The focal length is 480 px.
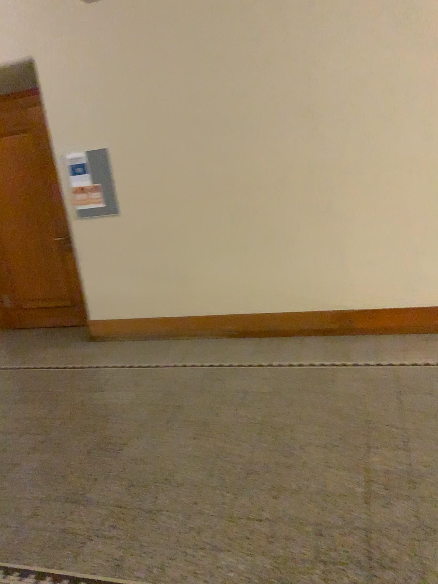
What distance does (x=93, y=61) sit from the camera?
13.8 feet

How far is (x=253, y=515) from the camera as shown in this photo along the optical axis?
220 cm

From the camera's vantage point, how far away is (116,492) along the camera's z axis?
2.49m

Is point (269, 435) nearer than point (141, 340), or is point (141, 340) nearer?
point (269, 435)

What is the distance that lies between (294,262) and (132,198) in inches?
62.6

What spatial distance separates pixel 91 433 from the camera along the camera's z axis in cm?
311

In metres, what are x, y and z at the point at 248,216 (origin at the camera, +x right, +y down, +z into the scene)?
(0.27, -0.60, 4.19)

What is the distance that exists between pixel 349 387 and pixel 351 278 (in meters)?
1.13

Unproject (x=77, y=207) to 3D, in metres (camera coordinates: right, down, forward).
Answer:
(-1.34, -0.74, 4.62)

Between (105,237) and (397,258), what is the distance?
265 cm

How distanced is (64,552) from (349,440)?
1.53m

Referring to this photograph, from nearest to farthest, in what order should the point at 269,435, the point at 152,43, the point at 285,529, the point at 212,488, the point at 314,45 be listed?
1. the point at 285,529
2. the point at 212,488
3. the point at 269,435
4. the point at 314,45
5. the point at 152,43

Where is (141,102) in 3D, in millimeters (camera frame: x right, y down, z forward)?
(-662, -1582, 4188)

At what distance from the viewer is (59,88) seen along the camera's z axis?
440cm

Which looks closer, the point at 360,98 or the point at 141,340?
the point at 360,98

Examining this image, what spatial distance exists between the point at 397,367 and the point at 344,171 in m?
1.57

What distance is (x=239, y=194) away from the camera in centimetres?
416

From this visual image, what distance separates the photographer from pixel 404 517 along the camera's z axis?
2.07 m

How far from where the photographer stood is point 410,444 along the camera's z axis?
2.56 metres

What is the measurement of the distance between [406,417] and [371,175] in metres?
1.91

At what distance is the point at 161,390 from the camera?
360 centimetres

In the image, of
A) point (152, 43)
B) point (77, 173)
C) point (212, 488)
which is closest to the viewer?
point (212, 488)
